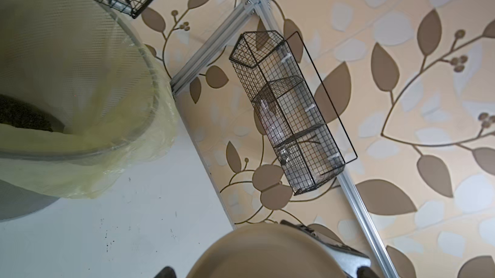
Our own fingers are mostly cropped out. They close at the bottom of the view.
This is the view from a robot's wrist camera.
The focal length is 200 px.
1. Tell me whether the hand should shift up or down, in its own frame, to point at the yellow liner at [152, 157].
Down
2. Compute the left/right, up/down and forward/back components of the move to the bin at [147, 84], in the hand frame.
Left by 18.0 cm, then up by 4.8 cm, then forward by 26.4 cm
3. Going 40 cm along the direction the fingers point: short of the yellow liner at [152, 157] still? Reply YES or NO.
NO
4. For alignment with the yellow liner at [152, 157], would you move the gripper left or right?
Left
